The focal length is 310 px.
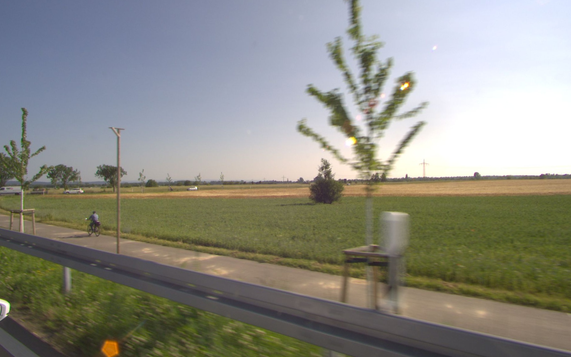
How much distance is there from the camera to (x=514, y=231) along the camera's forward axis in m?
17.7

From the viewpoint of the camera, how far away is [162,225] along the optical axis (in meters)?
23.8

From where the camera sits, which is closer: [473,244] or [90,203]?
[473,244]

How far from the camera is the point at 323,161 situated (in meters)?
46.4

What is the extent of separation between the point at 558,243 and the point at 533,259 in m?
4.25

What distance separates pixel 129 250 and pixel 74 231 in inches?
416

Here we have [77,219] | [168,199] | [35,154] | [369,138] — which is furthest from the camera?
[168,199]

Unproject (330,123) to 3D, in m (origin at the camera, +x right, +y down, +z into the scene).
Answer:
(0.66, -0.78, 4.59)

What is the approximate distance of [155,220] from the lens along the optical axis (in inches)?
1064

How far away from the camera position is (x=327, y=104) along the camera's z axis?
455 cm

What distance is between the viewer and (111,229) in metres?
23.4

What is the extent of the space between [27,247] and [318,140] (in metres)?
4.78

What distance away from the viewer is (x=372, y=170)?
4369 mm

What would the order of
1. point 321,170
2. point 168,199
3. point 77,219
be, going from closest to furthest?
point 77,219 → point 321,170 → point 168,199

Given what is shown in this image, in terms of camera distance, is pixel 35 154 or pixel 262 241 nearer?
pixel 35 154

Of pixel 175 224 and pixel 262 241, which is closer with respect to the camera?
pixel 262 241

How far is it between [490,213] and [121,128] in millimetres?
30437

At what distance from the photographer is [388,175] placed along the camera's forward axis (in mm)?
4510

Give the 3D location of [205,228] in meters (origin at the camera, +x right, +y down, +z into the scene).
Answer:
(-5.93, 3.55, 22.60)

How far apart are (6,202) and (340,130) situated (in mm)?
60426

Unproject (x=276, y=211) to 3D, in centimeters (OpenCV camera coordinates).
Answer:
(-100, 347, 3391)

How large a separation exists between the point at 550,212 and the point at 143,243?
34425mm

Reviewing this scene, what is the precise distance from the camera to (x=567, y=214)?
2695 cm
